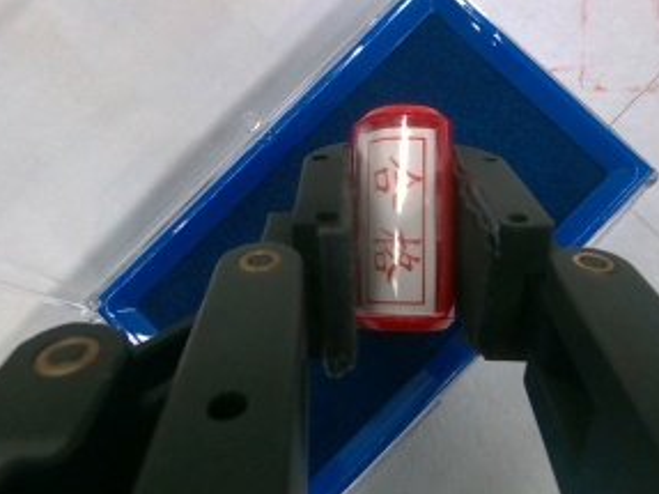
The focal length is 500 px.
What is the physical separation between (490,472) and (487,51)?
0.119 m

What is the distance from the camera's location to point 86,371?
0.204 ft

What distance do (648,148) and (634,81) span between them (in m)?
0.021

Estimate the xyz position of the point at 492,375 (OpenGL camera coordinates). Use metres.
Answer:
(0.048, -0.038, -0.143)

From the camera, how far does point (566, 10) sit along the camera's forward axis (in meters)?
0.146

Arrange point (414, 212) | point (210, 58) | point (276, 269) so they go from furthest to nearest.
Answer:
1. point (210, 58)
2. point (414, 212)
3. point (276, 269)

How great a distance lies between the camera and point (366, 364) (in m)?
0.134

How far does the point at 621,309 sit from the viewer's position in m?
0.067

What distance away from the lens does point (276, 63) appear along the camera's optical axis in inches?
6.12

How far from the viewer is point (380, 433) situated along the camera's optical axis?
0.428 feet

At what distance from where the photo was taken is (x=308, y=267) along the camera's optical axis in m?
0.086

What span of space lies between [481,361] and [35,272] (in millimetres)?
138

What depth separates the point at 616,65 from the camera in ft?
0.471

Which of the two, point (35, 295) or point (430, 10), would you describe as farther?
point (35, 295)

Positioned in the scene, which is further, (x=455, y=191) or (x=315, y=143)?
(x=315, y=143)

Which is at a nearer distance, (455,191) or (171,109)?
(455,191)

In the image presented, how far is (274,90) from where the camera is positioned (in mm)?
155

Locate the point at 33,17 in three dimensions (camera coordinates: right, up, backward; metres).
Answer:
(-0.095, 0.074, -0.165)

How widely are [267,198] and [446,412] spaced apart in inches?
3.15

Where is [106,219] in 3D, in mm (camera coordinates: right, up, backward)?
(-68, 9, -158)

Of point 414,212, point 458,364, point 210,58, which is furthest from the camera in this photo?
point 210,58

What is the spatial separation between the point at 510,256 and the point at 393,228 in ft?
0.090
